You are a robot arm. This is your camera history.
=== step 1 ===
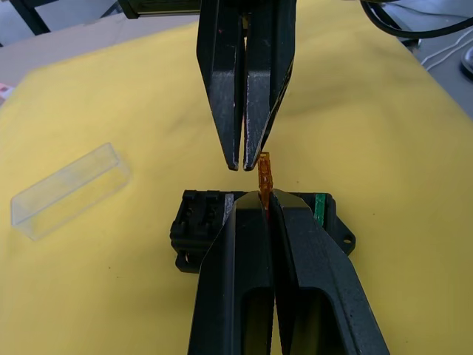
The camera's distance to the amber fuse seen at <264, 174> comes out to 9.4 centimetres.
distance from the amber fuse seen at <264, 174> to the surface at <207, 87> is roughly 3.3 centimetres
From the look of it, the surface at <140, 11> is 12.8 centimetres from the camera.
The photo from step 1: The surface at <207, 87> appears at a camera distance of 9.4 centimetres.
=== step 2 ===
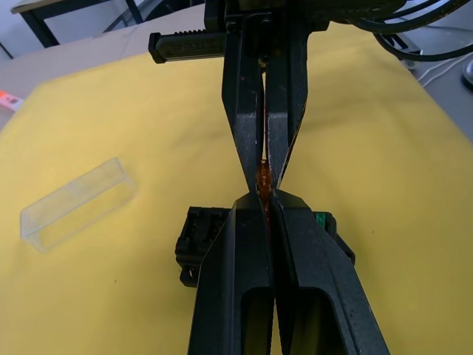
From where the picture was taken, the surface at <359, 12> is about 11.7 centimetres away.
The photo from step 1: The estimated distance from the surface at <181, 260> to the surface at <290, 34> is 13.7 centimetres.
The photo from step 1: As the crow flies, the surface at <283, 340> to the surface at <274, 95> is 6.8 centimetres.
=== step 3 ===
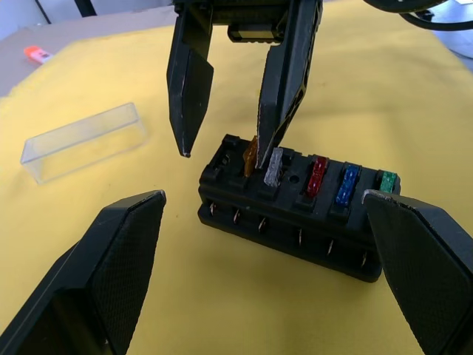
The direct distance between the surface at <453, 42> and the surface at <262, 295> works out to 30.5 centimetres.
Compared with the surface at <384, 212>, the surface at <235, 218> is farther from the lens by 7.3 centimetres.
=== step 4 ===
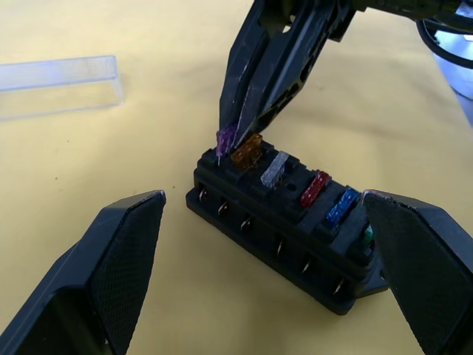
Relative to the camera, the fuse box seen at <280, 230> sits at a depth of 12.6 centimetres.
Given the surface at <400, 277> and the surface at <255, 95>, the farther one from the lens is the surface at <255, 95>.
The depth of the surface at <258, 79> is 12.5 centimetres.
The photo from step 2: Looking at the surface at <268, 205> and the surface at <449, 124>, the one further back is the surface at <449, 124>.
